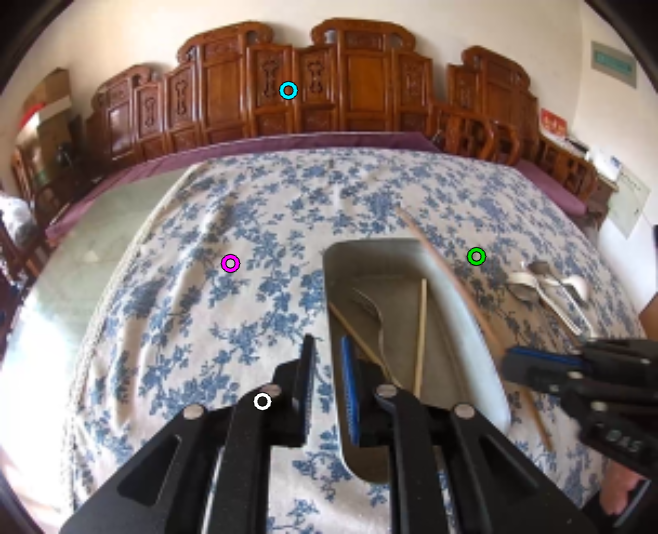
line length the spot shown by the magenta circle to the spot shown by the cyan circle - 43 inches
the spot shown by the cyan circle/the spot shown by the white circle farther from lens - the spot shown by the cyan circle
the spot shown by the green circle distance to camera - 12 inches
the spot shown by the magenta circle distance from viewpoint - 12 inches
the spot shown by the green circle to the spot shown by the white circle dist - 13 inches
